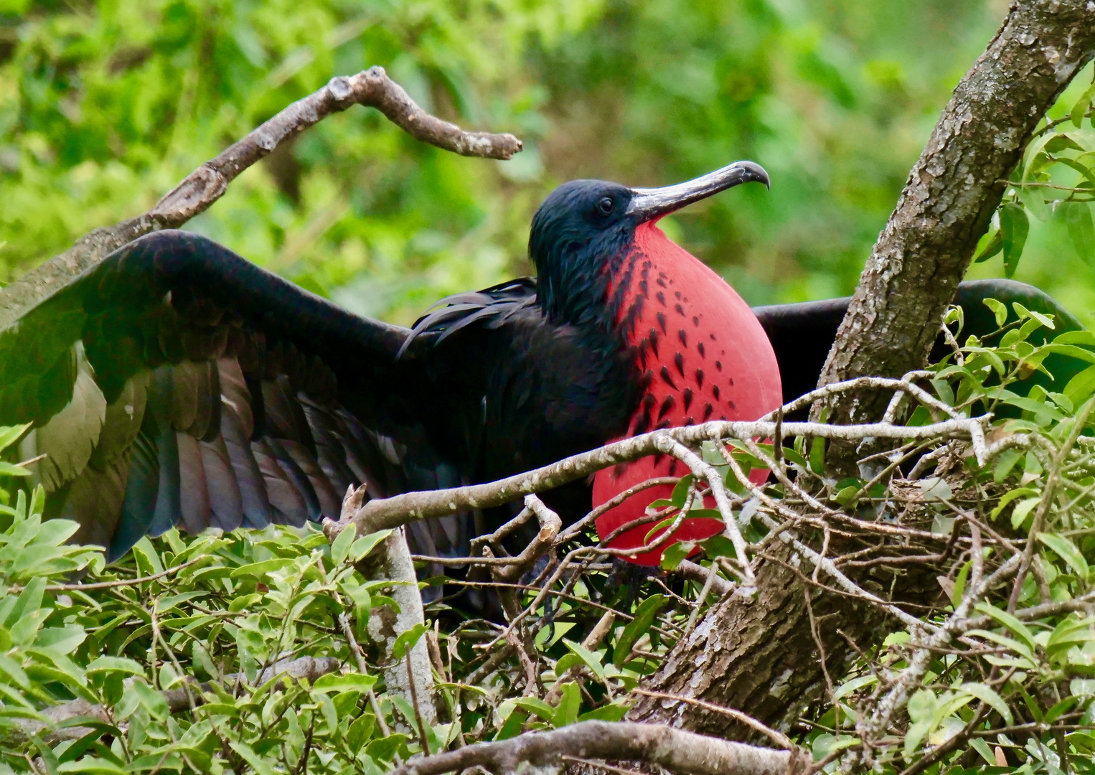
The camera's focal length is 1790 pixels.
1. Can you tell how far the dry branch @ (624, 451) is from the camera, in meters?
1.336 m, roughly.
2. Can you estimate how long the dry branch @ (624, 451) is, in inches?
I'd say 20.1 in.
